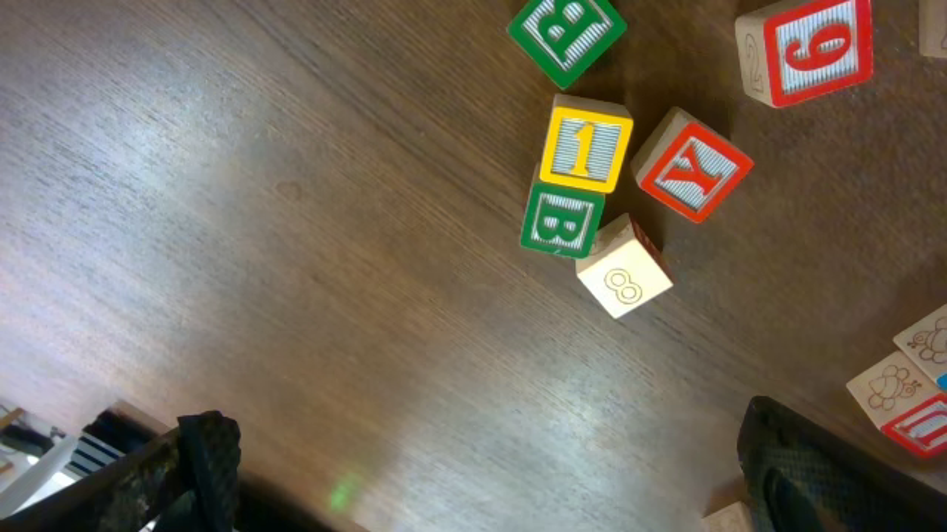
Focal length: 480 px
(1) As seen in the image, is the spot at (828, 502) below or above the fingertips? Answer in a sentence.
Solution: The spot at (828, 502) appears below the fingertips in the image.
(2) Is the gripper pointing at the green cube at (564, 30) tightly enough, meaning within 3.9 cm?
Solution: No.
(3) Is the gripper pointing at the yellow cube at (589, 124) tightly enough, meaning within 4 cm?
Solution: No.
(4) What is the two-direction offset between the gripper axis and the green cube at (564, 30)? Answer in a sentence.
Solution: The in-plane displacement from the gripper axis to the green cube at (564, 30) amounts to 3.2 cm right and 7.3 cm up.
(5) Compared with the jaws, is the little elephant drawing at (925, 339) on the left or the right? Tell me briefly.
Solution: My answer: right.
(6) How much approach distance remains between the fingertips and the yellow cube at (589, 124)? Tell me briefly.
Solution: 11.3 cm ahead.
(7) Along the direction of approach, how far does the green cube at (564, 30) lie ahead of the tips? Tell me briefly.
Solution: 11.4 cm in the pointing direction.
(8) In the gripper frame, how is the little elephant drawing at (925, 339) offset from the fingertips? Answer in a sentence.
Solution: You'd move 20.5 cm right, 5.2 cm down and 10.9 cm forward.
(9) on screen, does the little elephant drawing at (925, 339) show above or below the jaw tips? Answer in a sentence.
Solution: The little elephant drawing at (925, 339) appears above the jaw tips in the frame.
